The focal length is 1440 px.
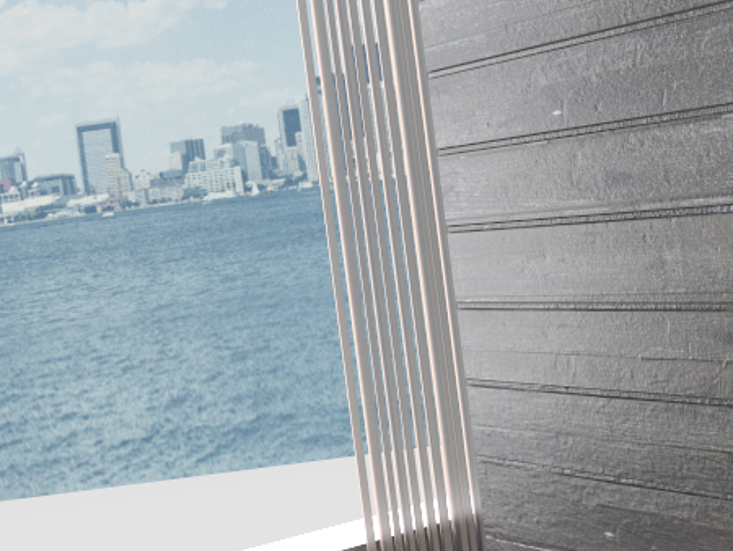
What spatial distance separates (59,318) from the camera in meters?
31.4

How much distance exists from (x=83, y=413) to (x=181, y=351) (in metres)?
2.55

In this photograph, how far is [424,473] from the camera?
2.90 metres

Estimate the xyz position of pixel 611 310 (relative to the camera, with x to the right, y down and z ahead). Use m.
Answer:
(0.35, 0.05, 2.07)

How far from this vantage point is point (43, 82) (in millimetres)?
31058

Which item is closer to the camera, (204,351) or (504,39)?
(504,39)

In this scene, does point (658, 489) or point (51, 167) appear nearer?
point (658, 489)

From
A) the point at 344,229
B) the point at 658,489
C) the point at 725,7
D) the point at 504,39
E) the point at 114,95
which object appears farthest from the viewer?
the point at 114,95

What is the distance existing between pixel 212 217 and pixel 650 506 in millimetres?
29628

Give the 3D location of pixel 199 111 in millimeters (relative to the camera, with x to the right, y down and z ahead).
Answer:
(-3642, -3570, 31259)

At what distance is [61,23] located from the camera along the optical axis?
1221 inches

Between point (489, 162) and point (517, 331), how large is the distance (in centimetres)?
27

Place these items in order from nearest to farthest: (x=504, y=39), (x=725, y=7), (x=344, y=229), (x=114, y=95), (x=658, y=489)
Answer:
1. (x=725, y=7)
2. (x=658, y=489)
3. (x=504, y=39)
4. (x=344, y=229)
5. (x=114, y=95)

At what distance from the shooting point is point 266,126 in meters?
31.4

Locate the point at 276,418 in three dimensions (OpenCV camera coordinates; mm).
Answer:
(-1994, 3125, 31722)

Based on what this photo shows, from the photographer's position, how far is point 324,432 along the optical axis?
104 feet

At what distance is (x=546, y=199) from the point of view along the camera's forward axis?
2.15 meters

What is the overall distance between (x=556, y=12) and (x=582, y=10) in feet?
0.18

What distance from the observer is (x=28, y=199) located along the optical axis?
1228 inches

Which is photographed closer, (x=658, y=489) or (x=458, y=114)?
(x=658, y=489)

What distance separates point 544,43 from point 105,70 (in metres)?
29.9

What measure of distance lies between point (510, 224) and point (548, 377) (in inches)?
9.5

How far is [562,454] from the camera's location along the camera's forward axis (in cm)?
220
